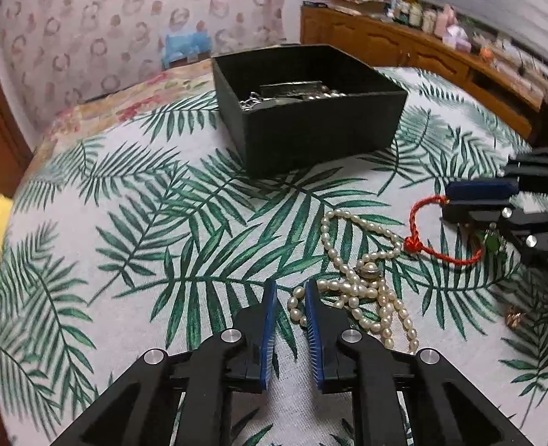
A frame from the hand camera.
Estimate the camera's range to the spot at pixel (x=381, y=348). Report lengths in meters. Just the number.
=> 0.066
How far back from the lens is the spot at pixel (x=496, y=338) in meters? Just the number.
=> 0.101
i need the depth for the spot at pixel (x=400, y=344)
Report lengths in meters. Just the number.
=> 0.110
